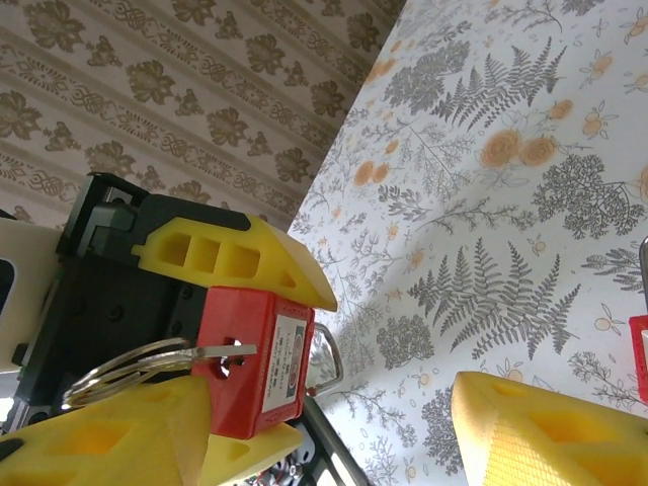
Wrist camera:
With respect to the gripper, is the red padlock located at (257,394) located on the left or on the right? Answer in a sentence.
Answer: To center on the red padlock located at (257,394), the arm must translate left.
